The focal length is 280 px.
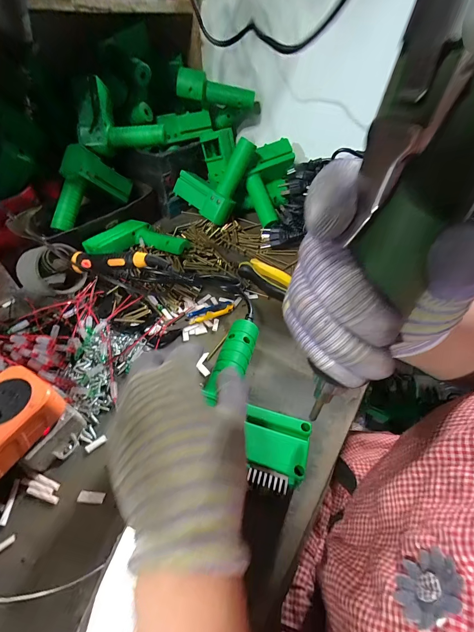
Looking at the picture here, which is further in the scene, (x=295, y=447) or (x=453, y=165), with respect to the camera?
(x=295, y=447)

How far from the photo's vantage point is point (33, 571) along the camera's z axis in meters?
0.210

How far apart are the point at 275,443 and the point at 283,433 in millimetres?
10

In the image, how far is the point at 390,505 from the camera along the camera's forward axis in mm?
212

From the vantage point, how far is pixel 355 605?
0.563 feet

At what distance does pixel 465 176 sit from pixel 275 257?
0.398m

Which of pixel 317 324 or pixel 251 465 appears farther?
pixel 251 465

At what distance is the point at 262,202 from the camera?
0.526 meters

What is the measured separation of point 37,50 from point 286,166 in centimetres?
46.3

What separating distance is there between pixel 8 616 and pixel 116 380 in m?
0.184

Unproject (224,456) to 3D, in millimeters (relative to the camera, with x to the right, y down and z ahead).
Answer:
(-7, 81, 162)

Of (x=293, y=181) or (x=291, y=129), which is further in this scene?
(x=291, y=129)

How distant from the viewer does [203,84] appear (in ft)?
1.693

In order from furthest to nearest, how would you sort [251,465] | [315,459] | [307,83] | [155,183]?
[155,183] > [307,83] > [315,459] > [251,465]

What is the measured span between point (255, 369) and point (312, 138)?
22.74 inches

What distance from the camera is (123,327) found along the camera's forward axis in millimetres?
362

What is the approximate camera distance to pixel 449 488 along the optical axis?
0.581ft

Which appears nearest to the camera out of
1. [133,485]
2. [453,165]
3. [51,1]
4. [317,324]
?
[453,165]

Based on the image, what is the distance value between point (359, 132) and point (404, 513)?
709mm

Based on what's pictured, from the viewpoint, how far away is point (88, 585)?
204 millimetres

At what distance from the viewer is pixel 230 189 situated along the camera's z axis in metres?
0.578

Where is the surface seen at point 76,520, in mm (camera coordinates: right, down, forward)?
(-132, 168, 232)

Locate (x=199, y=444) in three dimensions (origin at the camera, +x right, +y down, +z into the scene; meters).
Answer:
(-0.021, 0.072, 0.158)
